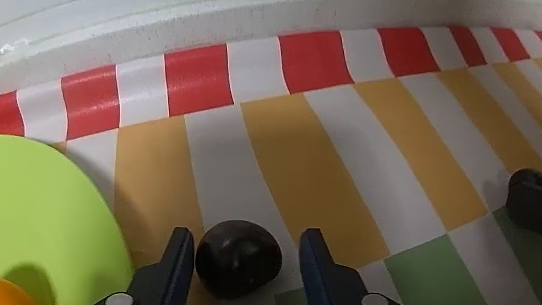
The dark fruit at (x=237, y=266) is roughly 3 cm across.
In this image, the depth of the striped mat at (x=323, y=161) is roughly 17 cm.
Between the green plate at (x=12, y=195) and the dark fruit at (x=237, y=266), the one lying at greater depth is the green plate.
